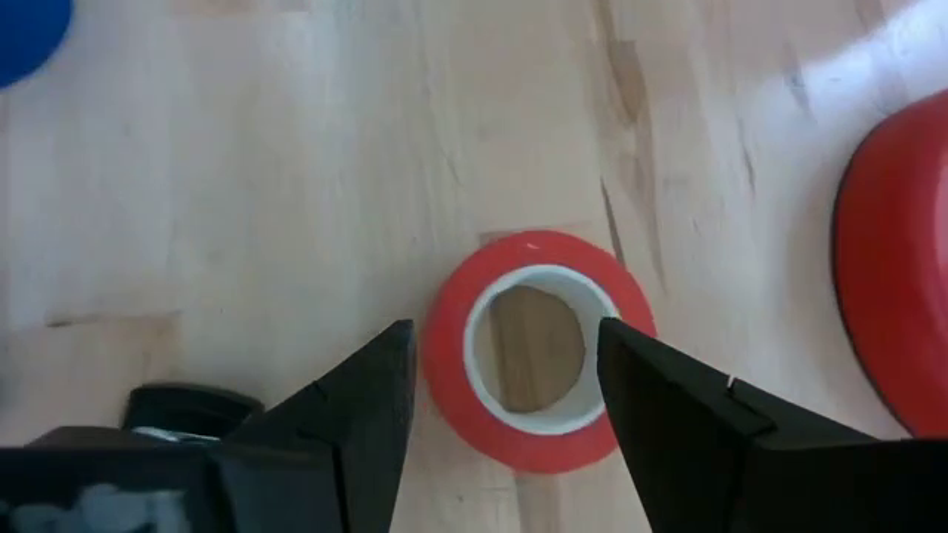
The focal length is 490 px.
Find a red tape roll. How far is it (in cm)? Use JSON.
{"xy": [536, 351], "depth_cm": 14.8}
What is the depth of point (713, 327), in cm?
15.7
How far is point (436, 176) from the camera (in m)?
0.153
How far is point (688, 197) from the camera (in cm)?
16.4
